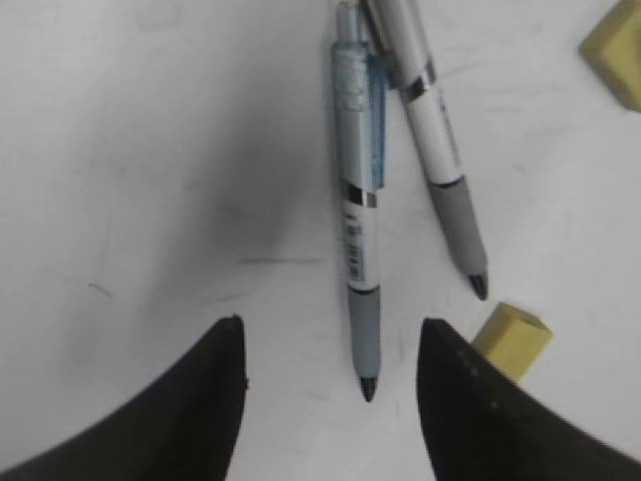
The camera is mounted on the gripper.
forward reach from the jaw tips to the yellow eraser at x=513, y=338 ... 7.4 cm
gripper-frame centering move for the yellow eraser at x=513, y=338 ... 7.7 cm right, then 4.7 cm down
